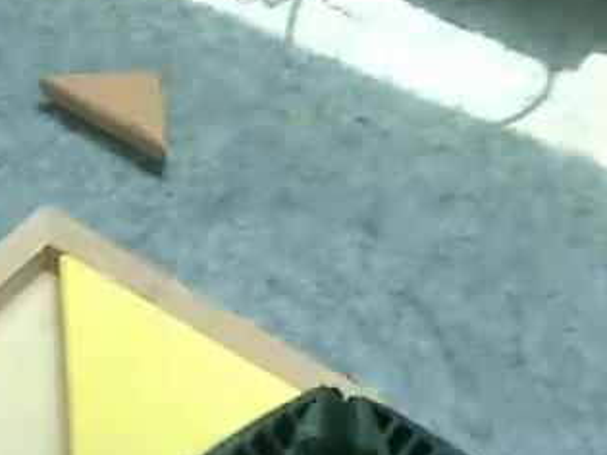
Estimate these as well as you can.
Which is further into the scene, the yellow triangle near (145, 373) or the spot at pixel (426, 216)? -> Probably the spot at pixel (426, 216).
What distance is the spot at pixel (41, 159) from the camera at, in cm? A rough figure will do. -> It's about 26 cm away.
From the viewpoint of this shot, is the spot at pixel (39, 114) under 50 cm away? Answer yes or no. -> Yes
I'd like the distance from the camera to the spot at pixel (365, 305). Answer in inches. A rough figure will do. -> Around 9 in.
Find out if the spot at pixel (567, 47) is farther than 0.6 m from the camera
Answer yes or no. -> No
